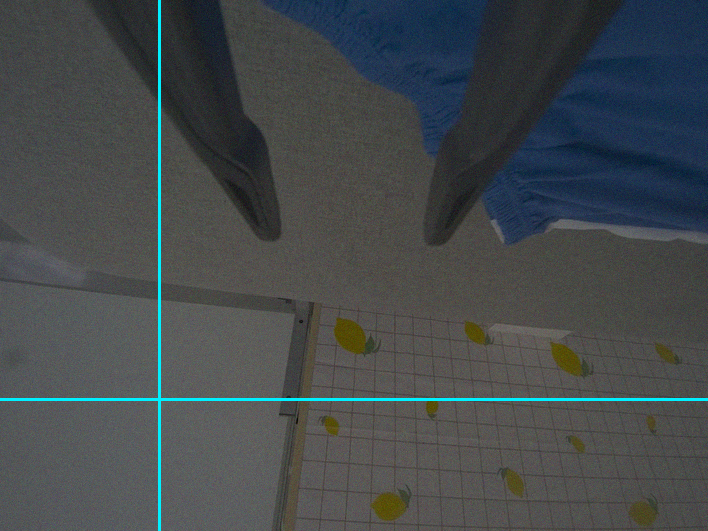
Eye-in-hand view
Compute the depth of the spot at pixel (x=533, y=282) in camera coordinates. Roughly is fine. Around 33 centimetres
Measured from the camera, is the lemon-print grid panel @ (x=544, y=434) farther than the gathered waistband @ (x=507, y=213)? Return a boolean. True
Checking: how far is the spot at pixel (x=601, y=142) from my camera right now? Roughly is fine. Around 18 centimetres
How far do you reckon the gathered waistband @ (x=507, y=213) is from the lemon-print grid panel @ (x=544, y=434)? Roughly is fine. Around 83 centimetres
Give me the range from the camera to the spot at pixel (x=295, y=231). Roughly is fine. Around 30 centimetres
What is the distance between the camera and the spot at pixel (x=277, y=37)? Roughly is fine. Around 17 centimetres
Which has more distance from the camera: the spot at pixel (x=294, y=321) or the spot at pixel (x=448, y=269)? The spot at pixel (x=294, y=321)
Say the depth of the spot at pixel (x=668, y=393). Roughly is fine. Around 94 centimetres
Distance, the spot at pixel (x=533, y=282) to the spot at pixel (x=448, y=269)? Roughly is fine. Around 8 centimetres
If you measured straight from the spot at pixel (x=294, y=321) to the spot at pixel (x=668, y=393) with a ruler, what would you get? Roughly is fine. Around 104 centimetres
